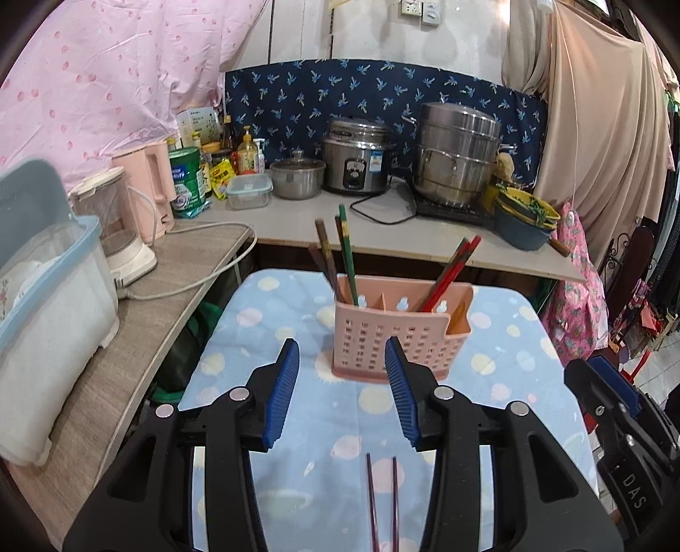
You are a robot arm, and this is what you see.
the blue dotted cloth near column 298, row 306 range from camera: 49.5 cm
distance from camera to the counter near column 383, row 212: 78.9 cm
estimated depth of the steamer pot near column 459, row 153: 64.8 cm
